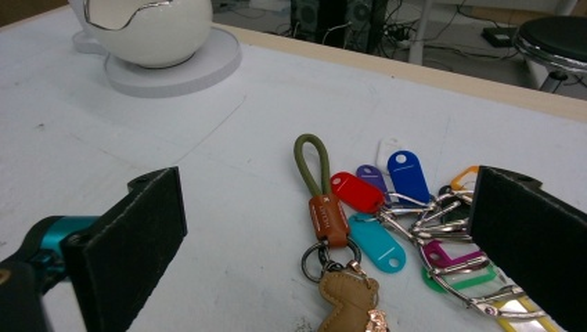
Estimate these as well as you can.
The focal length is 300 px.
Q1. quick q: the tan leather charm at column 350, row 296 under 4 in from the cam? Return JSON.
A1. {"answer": false}

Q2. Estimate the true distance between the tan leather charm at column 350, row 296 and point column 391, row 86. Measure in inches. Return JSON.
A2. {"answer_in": 9.7}

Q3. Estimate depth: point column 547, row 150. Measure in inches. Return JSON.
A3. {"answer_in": 10.3}

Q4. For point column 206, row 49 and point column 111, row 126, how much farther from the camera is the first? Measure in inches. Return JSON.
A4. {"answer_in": 3.1}

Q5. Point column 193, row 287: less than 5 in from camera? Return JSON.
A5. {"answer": false}

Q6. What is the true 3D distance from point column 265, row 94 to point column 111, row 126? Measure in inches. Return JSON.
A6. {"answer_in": 6.3}

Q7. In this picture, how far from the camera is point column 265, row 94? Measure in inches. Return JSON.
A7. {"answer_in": 13.1}

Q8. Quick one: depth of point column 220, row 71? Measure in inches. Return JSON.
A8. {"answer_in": 13.7}

